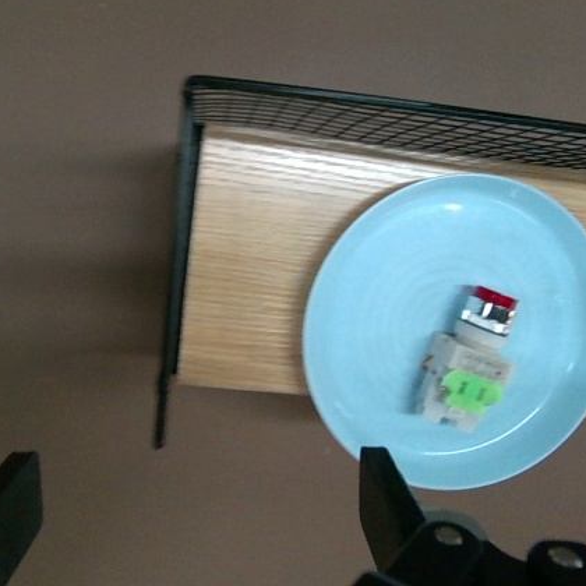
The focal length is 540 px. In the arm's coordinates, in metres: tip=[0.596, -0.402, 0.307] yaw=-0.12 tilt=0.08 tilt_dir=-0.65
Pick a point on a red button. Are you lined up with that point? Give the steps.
Red button: at (470, 370)
Going straight down, the gripper lands at: (201, 331)
Error right in the picture ~ 0.153 m
Error up in the picture ~ -0.024 m
Picture right, in the arm's axes = (cos(yaw), sin(yaw)) = (cos(-0.12), sin(-0.12)) = (0.993, -0.120)
Picture up, in the arm's axes = (-sin(yaw), cos(yaw)) = (0.120, 0.993)
Move = error right * picture right + error up * picture up = 0.153 * (0.993, -0.120) + (-0.024) * (0.120, 0.993) = (0.149, -0.042) m
Goal = tip + move = (0.596, -0.402) + (0.149, -0.042) = (0.745, -0.444) m
Length of the move = sqrt(0.149**2 + (-0.042)**2) = 0.155 m
Lined up (within 0.02 m)? 0.155 >= 0.02, so no
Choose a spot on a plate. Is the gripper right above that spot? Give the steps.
Plate: at (385, 336)
Going straight down, the gripper lands at: (201, 331)
Error right in the picture ~ 0.109 m
Error up in the picture ~ -0.007 m
Picture right, in the arm's axes = (cos(yaw), sin(yaw)) = (cos(-0.12), sin(-0.12)) = (0.993, -0.120)
Picture up, in the arm's axes = (-sin(yaw), cos(yaw)) = (0.120, 0.993)
Move = error right * picture right + error up * picture up = 0.109 * (0.993, -0.120) + (-0.007) * (0.120, 0.993) = (0.107, -0.020) m
Goal = tip + move = (0.596, -0.402) + (0.107, -0.020) = (0.703, -0.422) m
Length of the move = sqrt(0.107**2 + (-0.020)**2) = 0.109 m
Lined up (within 0.02 m)? 0.109 >= 0.02, so no
